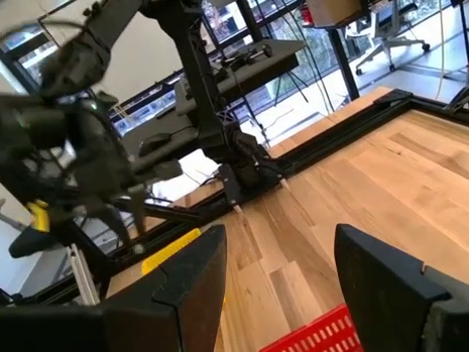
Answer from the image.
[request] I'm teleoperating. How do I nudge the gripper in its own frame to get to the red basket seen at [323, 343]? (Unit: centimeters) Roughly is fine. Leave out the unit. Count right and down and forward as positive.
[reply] (6, 21, 15)
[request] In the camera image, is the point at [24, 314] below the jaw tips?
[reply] yes
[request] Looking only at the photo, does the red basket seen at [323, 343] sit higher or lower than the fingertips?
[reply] lower
